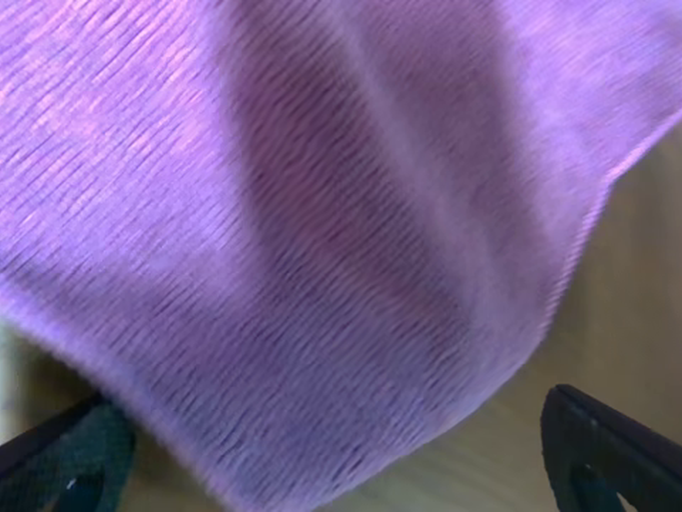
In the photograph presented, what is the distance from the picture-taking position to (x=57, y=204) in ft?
0.28

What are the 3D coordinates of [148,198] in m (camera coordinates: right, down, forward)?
(-0.039, -0.012, 0.092)

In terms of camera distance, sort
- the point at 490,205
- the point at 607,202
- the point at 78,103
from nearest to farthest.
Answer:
the point at 78,103, the point at 490,205, the point at 607,202

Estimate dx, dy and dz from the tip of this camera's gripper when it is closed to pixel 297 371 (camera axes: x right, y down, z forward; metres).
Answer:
(-0.007, -0.009, 0.008)

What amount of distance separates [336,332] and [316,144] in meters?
0.04

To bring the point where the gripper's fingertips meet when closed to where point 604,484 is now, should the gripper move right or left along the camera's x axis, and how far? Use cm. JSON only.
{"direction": "right", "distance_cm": 4.7}

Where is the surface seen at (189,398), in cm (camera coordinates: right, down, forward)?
(-3.1, 2.9, 9.2)

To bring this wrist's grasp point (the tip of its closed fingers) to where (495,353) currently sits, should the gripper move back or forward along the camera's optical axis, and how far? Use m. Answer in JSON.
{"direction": "forward", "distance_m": 0.035}

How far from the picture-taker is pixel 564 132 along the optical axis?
142 millimetres

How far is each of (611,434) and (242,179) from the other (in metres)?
0.08

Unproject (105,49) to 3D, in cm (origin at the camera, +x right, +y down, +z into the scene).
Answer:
(-4.5, -3.9, 8.6)

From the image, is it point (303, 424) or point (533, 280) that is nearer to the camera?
point (303, 424)

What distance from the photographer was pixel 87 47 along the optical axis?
85mm

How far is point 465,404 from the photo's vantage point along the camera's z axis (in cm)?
12.6

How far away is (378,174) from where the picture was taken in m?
0.11

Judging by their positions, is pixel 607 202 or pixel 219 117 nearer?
pixel 219 117

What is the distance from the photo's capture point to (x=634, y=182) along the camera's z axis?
6.50 inches

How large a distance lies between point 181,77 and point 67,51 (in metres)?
0.02

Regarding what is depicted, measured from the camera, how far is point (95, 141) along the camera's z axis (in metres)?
0.09

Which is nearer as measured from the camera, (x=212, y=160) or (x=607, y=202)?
(x=212, y=160)

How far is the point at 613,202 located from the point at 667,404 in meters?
0.09

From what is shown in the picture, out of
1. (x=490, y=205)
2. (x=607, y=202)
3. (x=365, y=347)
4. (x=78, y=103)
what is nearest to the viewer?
(x=78, y=103)

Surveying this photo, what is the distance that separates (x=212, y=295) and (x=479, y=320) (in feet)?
0.23

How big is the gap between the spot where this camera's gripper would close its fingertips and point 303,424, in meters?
0.009

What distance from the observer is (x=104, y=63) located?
0.283ft

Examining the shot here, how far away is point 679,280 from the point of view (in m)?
0.18

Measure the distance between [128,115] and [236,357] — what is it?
0.05m
